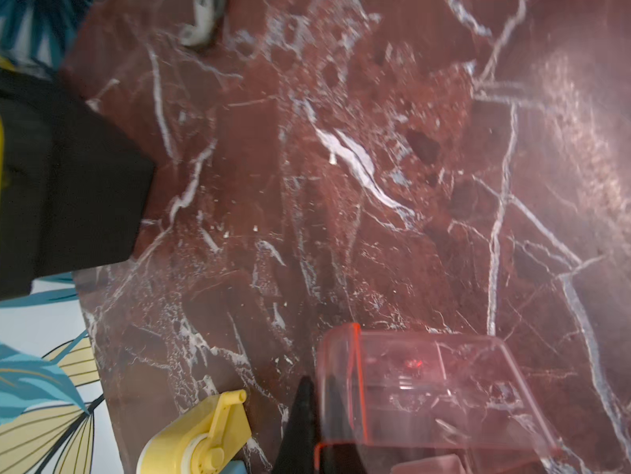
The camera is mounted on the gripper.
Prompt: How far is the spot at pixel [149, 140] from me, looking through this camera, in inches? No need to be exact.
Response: The depth is 13 inches.

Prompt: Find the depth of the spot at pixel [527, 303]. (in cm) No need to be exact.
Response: 17 centimeters from the camera.

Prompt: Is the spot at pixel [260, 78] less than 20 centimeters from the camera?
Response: No

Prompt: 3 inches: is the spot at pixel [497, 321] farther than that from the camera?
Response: Yes

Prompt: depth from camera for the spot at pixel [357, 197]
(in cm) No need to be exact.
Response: I'd say 21 centimeters.

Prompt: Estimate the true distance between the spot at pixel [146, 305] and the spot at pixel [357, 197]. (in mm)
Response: ~325 millimeters

